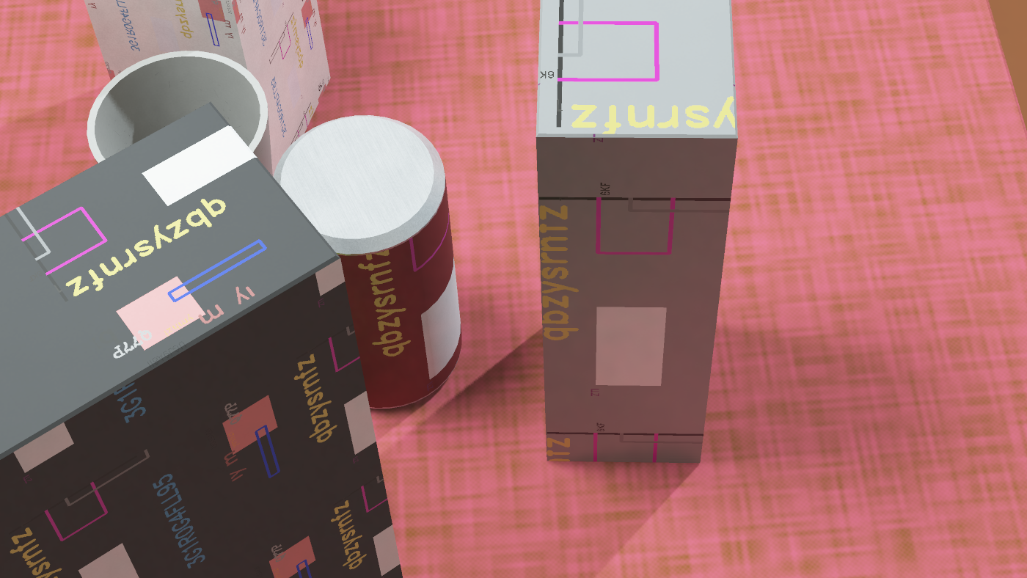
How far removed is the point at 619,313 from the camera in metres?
0.649

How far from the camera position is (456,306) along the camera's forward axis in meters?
0.743

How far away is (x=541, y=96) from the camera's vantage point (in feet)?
1.882

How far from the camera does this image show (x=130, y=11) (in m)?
0.745

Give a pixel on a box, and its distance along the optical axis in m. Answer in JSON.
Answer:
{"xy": [632, 221], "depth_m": 0.601}

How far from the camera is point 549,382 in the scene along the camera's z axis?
69.1 centimetres

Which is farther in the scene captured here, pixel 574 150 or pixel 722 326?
pixel 722 326

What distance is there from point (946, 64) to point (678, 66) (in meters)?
0.319

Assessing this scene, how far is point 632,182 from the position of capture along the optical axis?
1.913 ft

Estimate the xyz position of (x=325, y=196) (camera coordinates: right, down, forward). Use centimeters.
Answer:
(-7.0, -3.5, 67.2)

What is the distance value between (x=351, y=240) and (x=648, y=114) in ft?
0.470

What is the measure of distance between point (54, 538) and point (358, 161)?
0.904 ft

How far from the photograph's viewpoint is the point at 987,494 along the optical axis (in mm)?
729

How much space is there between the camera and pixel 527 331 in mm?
780

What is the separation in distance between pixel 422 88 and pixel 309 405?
16.35 inches

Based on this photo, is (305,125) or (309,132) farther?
(305,125)

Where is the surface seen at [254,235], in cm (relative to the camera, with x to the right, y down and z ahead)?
(-6.2, -1.3, 42.8)

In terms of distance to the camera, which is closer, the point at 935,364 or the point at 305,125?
the point at 935,364
